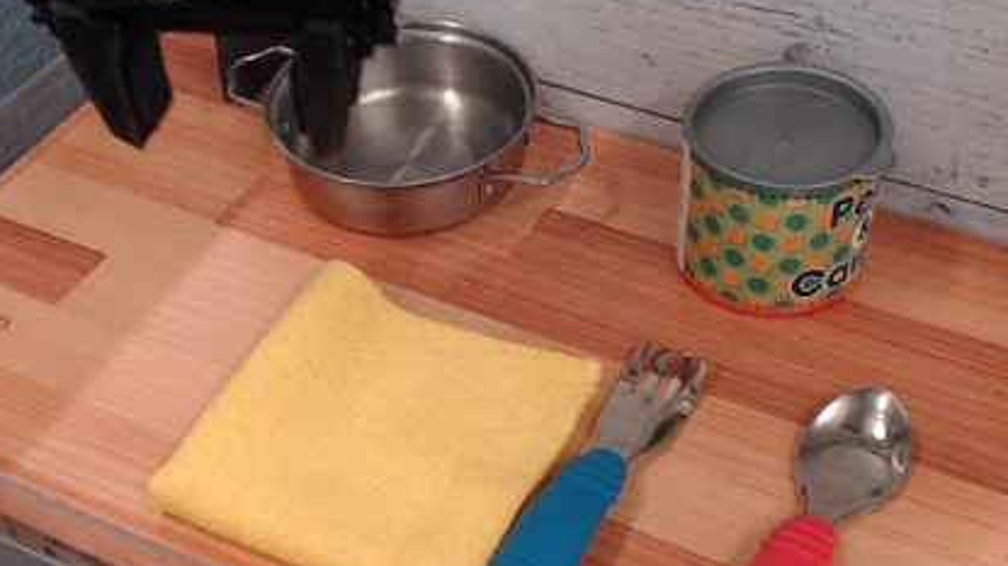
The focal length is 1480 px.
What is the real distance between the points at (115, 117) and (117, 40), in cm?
2.7
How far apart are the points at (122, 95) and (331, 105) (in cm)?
6.0
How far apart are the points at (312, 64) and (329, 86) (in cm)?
0.8
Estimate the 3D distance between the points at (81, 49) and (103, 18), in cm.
1.4
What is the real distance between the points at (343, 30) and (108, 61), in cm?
6.9
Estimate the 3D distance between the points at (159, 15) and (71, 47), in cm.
2.5
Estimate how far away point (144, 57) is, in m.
0.424
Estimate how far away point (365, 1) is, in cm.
38.9
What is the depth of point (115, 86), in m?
0.410
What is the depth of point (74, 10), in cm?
39.0
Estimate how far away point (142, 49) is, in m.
0.421
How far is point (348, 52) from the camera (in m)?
0.392
